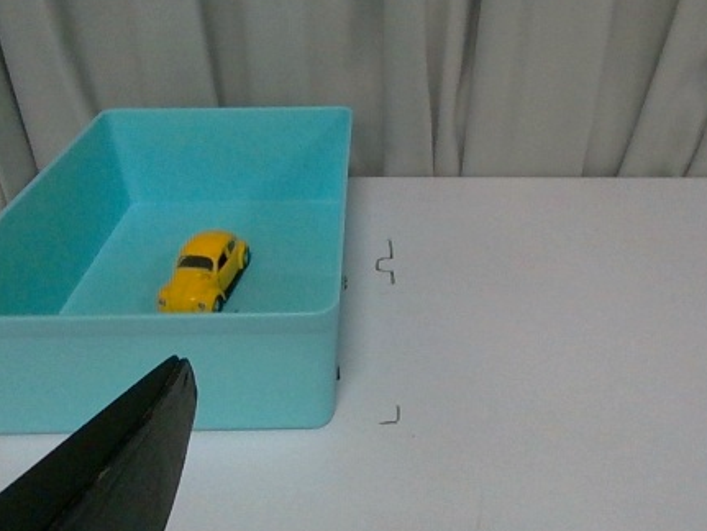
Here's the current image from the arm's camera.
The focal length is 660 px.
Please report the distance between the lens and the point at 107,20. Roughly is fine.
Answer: About 0.58 metres.
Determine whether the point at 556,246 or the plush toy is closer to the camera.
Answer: This photo doesn't show any plush toy.
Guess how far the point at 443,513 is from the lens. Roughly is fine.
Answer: About 0.38 metres.
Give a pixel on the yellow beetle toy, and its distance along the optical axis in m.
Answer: 204,269, 0.48 metres
